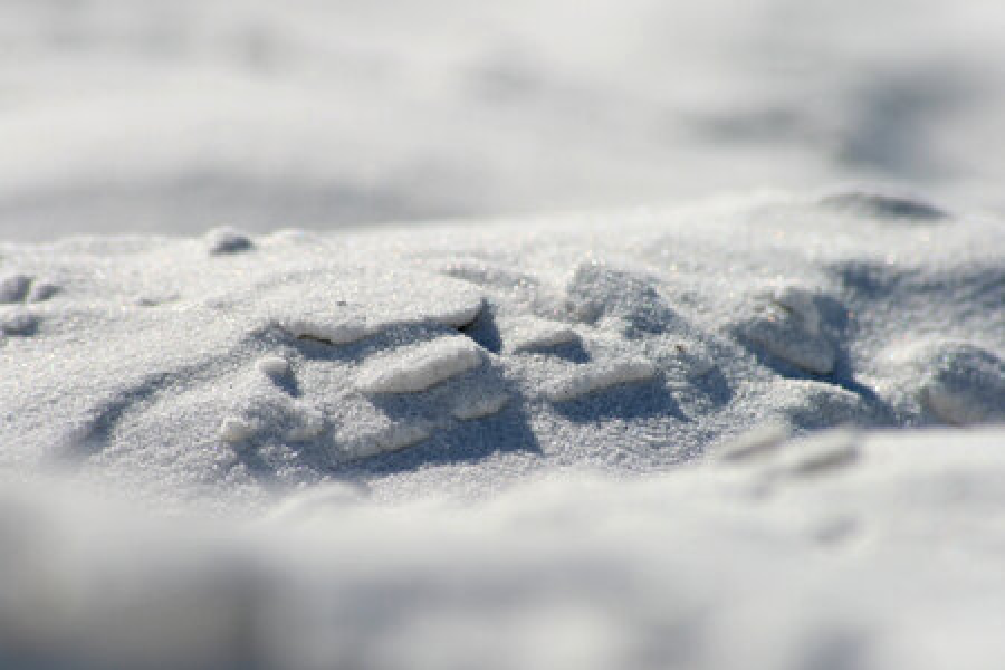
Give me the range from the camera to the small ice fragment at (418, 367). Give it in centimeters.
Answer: Approximately 46.2 cm
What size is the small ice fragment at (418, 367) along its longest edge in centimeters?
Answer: Approximately 3.2 cm
